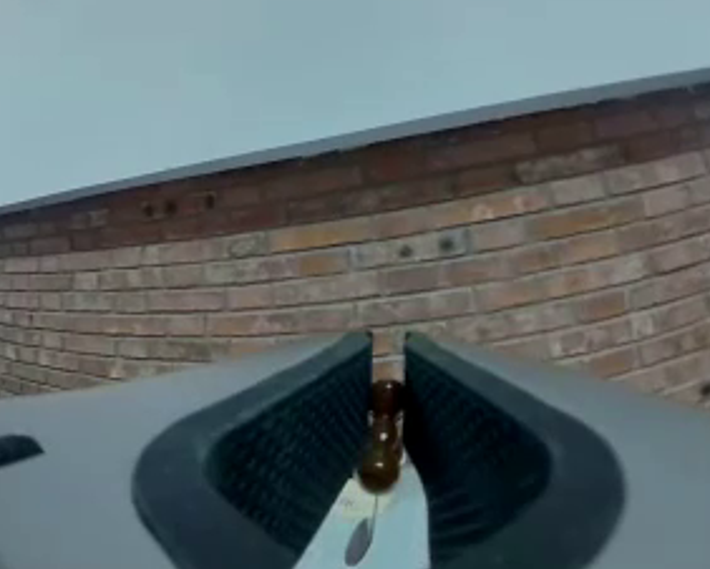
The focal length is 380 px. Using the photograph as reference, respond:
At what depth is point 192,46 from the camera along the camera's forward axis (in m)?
0.687

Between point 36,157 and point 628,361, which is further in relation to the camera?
point 36,157

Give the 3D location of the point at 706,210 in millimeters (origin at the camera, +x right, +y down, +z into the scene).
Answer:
(702, -95, 583)

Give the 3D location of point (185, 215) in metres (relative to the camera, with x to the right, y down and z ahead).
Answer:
(-0.413, -0.149, 0.880)

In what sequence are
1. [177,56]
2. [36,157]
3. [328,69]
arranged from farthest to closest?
[36,157] → [177,56] → [328,69]

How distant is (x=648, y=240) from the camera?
2.052 feet

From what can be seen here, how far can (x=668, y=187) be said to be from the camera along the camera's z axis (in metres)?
0.600

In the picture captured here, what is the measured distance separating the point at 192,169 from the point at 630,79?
86.8cm

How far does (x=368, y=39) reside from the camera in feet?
1.931

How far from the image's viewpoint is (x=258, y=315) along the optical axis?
0.851m

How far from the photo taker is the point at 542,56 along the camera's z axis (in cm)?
51.5

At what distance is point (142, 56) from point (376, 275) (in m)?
0.744

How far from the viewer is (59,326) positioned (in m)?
1.039

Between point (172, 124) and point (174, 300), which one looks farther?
point (174, 300)

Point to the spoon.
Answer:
[378, 426]

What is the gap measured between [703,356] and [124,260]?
1344 millimetres

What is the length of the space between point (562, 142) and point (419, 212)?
324 mm

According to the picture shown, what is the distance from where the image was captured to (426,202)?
28.74 inches
